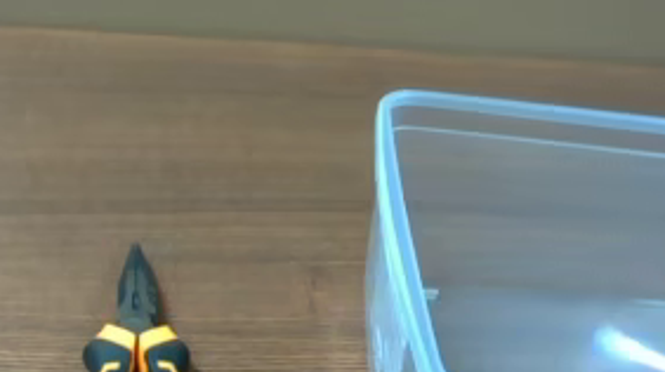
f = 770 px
What is the distance between the camera and the surface at x=581, y=165? -> Approx. 34.2 cm
Looking at this photo, what's the depth of the surface at x=48, y=8? -> Approx. 58.1 cm
Is the camera more than 18 cm away from the surface at x=170, y=300? -> Yes
The surface at x=595, y=344 from the surface at x=149, y=246, distance? -> Approx. 22.2 cm
